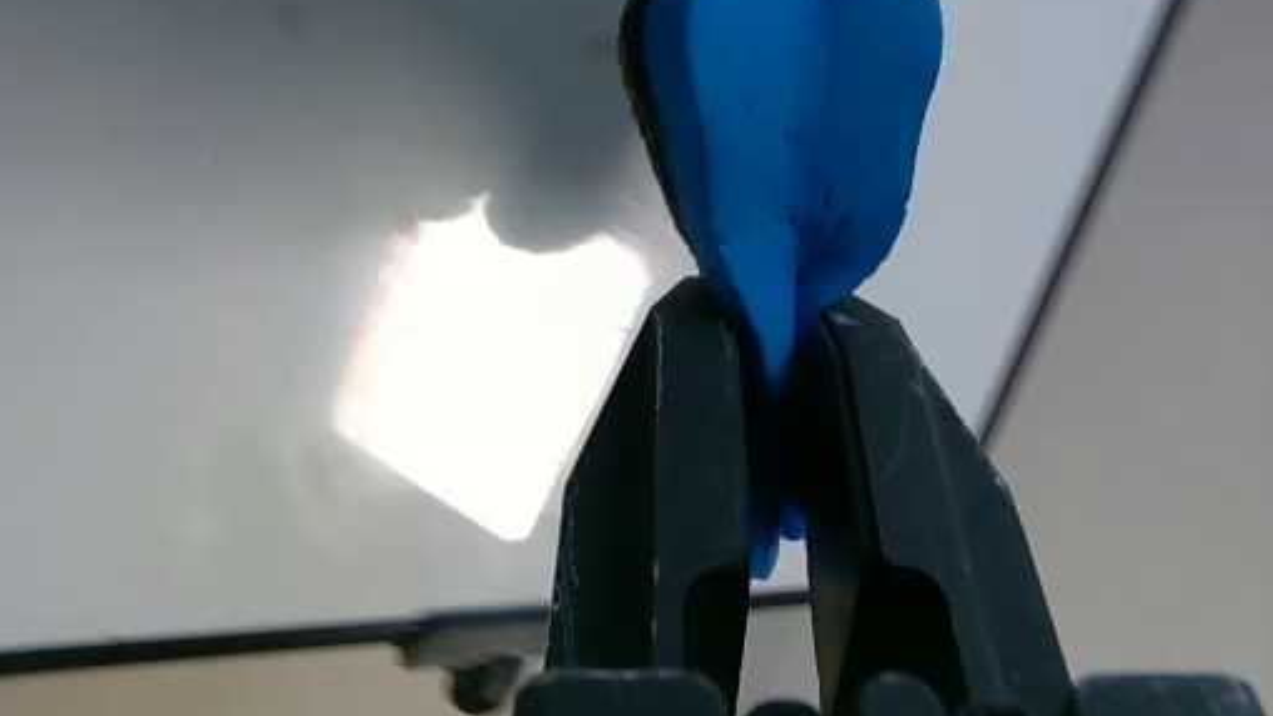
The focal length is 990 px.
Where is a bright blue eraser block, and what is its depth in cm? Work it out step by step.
Pixel: (795, 133)
Endpoints: (662, 189), (917, 153)
Apparent span = √((917 − 662)² + (189 − 153)²) = 258 px
True span ≈ 3.0 cm
Depth = focal length × true span ÷ apparent span = 990 × 3.0 ÷ 258 = 11.5 cm
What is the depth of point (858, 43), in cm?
11.0
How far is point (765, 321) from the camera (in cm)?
11.2
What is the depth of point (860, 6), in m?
0.109
